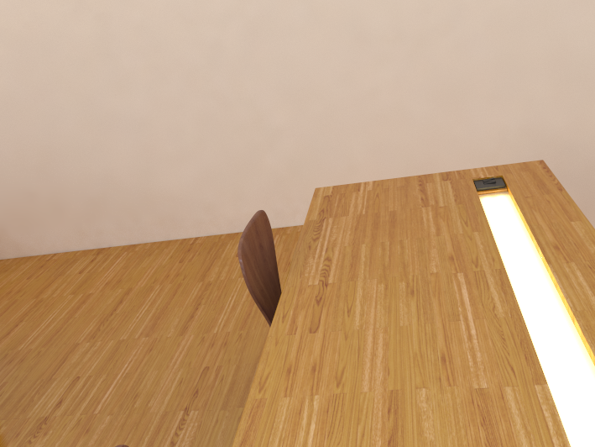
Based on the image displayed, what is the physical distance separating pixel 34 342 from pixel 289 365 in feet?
6.96

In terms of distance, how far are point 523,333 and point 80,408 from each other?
5.74ft

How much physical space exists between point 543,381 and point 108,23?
3.28 metres

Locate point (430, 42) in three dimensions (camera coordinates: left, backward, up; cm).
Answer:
(-66, -376, 90)

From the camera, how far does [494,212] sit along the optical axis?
2.14 m

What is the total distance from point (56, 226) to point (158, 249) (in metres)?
0.69

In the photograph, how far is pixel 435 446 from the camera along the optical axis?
3.75ft

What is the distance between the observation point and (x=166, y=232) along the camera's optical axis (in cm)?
428

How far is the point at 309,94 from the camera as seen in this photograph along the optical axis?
3917 millimetres

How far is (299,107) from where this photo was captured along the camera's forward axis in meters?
3.94

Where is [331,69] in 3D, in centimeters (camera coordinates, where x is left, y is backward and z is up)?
(-18, -386, 80)

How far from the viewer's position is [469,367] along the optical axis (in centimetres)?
134

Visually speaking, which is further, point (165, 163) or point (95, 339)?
point (165, 163)

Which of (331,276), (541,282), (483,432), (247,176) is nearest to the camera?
(483,432)

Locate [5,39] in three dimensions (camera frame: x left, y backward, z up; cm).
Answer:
(159, -400, 101)

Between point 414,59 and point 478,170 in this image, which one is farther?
point 414,59

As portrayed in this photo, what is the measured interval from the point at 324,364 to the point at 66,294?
102 inches

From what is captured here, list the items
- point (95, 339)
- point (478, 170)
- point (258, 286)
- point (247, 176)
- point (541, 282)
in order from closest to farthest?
point (541, 282) < point (258, 286) < point (478, 170) < point (95, 339) < point (247, 176)

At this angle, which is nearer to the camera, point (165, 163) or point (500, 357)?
point (500, 357)

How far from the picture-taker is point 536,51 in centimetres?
372

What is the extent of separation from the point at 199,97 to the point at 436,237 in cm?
232

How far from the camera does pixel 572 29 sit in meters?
3.67

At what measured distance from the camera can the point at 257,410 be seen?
4.31 feet
